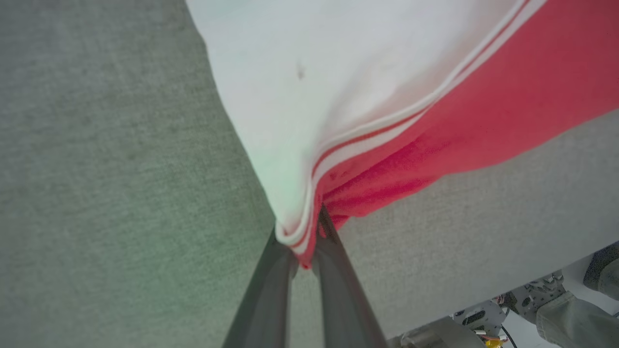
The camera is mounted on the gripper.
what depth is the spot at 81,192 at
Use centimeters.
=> Roughly 7.8 centimeters
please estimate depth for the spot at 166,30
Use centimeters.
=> Roughly 6.9 centimeters
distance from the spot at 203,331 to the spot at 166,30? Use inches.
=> Roughly 4.9 inches
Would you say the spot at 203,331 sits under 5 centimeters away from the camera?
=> Nope
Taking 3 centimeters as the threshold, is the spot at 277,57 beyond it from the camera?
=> Yep
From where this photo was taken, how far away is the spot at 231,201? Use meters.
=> Roughly 0.087 meters
